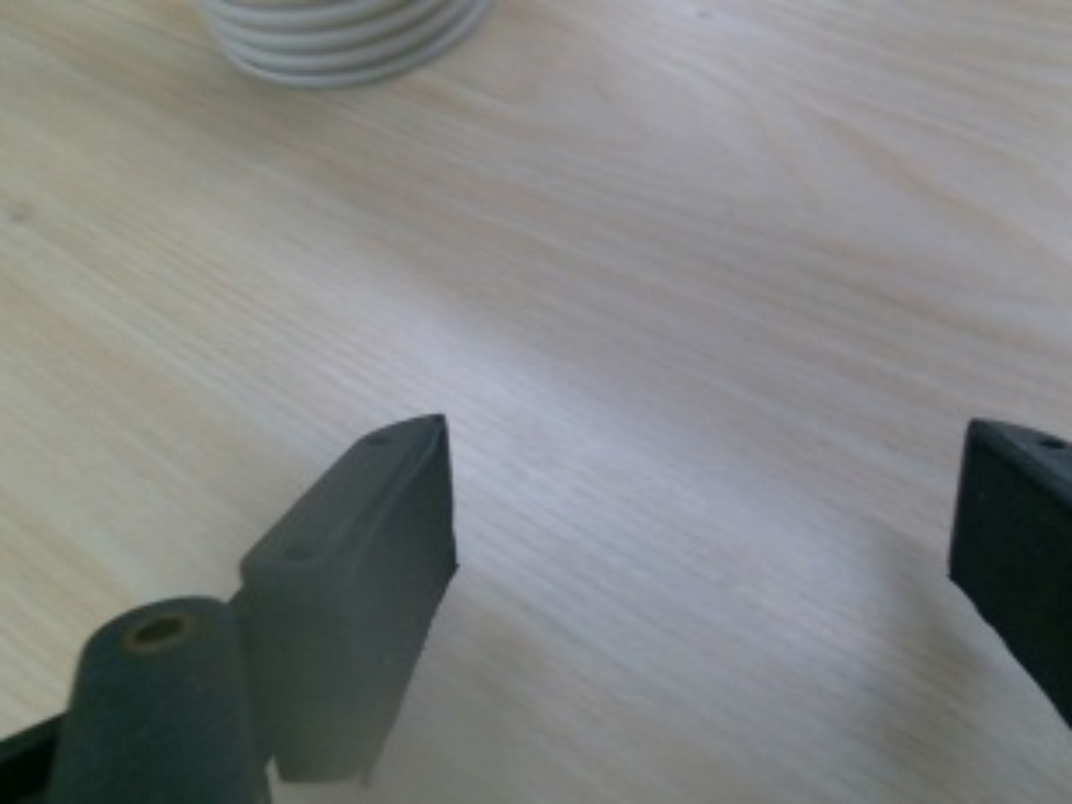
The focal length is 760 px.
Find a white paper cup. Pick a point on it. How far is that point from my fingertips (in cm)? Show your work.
Where the fingertips would meet: pixel (695, 461), depth ~ 11.2 cm
White paper cup: pixel (297, 43), depth ~ 16.7 cm
Forward = object depth - fingertip depth = 16.7 - 11.2 = 5.5 cm
Right of the fingertips ~ -8.4 cm
Down from the fingertips ~ -9.0 cm
Total distance = sqrt(forward**2 + right**2 + down**2) = sqrt(5.5**2 + (-8.4)**2 + (-9.0)**2) = 13.5 cm
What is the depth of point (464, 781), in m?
0.105
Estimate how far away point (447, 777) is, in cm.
10.5
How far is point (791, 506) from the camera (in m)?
0.122
